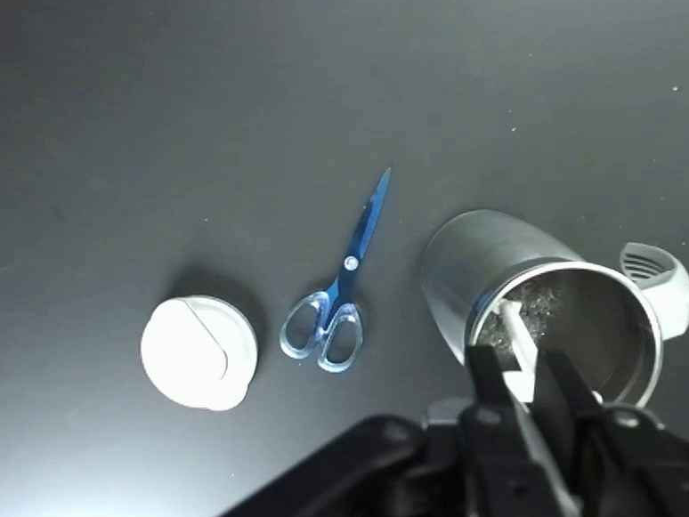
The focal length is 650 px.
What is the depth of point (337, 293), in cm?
50.4
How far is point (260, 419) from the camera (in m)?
0.53
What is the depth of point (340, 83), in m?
0.47
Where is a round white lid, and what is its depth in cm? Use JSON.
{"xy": [198, 336], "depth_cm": 49.6}
